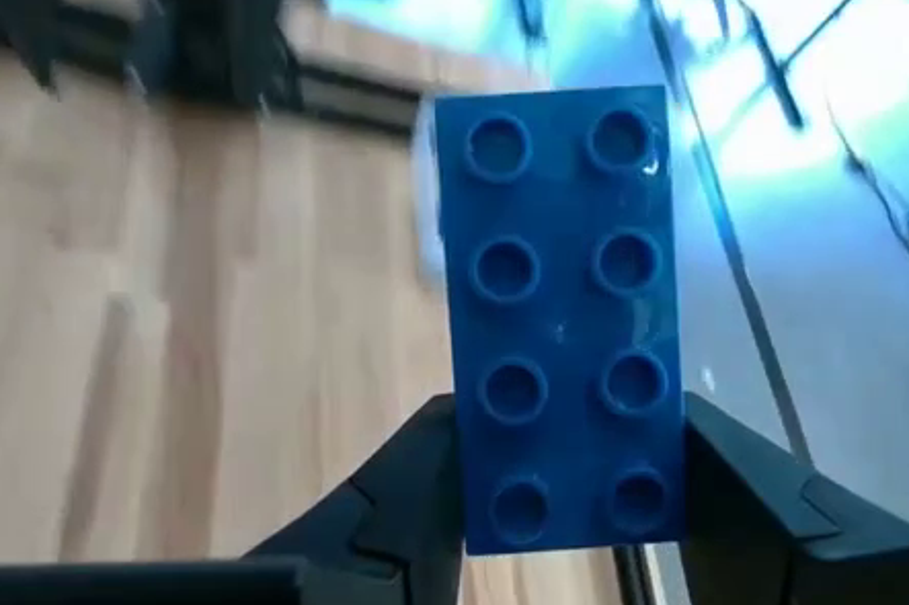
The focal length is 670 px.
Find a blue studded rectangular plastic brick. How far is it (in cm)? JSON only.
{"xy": [555, 156], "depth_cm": 9.1}
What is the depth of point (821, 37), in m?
3.172
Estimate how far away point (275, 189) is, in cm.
61.0
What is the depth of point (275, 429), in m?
0.501
